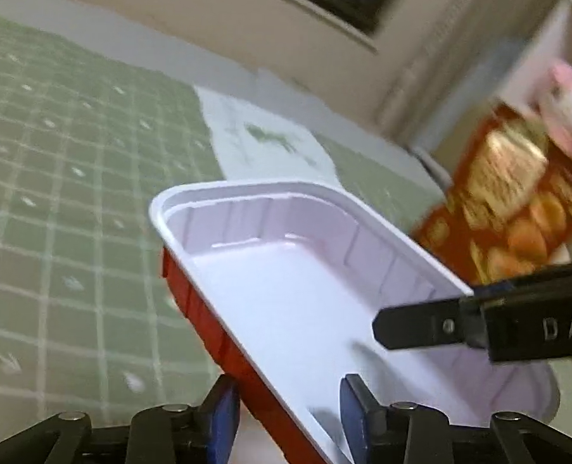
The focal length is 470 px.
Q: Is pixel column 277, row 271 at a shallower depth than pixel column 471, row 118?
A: Yes
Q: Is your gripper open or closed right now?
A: Your gripper looks open, with its fingers spread apart.
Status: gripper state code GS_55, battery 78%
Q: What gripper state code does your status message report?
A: GS_55
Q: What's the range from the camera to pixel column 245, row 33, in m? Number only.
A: 2.12
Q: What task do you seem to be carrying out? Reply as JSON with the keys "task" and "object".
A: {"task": "handling or moving a container", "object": "open container with a pale interior and a red outer side"}
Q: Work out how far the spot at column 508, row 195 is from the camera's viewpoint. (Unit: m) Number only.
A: 0.81
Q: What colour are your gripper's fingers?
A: Black
